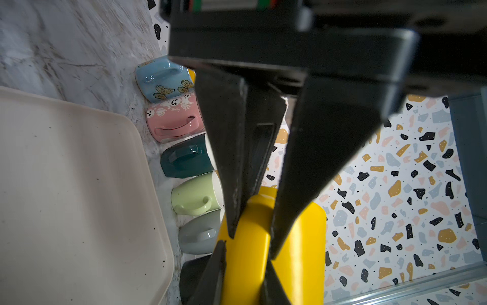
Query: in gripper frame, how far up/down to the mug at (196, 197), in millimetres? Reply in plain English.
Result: The up/down offset of the mug at (196, 197) from the tool axis, in the tool frame, is 161mm down.
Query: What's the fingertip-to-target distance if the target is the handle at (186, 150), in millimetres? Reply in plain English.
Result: The Euclidean distance from the gripper fingertips to the handle at (186, 150) is 284mm.
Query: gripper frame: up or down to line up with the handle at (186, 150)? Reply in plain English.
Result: In the tool frame, pointing straight at the handle at (186, 150) requires the gripper to move down.
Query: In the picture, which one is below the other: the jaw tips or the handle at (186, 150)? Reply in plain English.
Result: The jaw tips appear below the handle at (186, 150) in the picture.
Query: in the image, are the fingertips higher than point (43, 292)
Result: Yes.
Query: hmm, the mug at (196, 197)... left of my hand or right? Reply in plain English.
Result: In this image, the mug at (196, 197) sits on the gripper's left.
